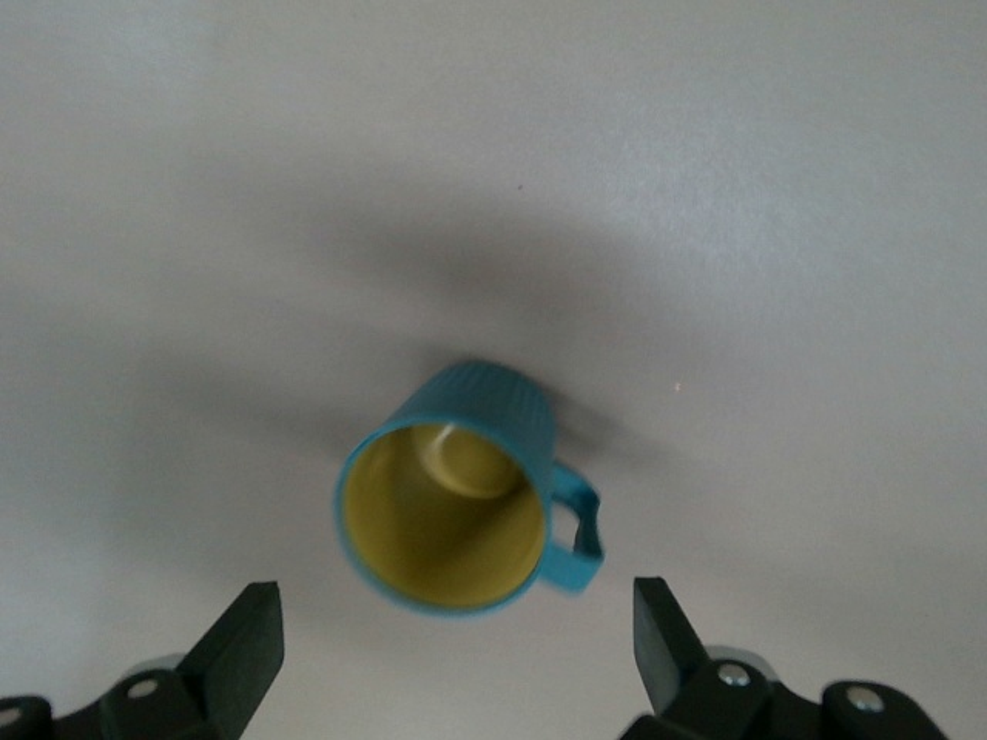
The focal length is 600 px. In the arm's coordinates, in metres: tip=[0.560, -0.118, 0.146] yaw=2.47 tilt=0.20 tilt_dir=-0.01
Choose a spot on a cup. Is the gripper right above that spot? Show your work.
Cup: pixel (449, 497)
Spot straight below the gripper: (517, 422)
Offset right in the image ≈ -0.032 m
Offset up in the image ≈ -0.033 m
Image right, in the arm's axes = (cos(yaw), sin(yaw)) = (cos(2.47), sin(2.47)) = (-0.783, 0.622)
Image up, in the arm's axes = (-sin(yaw), cos(yaw)) = (-0.622, -0.783)
Move = offset right · image right + offset up · image up = -0.032 · (-0.783, 0.622) + (-0.033) · (-0.622, -0.783) = (0.046, 0.006) m
Goal = tip + move = (0.560, -0.118) + (0.046, 0.006) = (0.606, -0.112) m
Distance to move = √(0.046² + 0.006²) = 0.046 m
Lined up (within 0.02 m)? 0.046 ≥ 0.02, so no
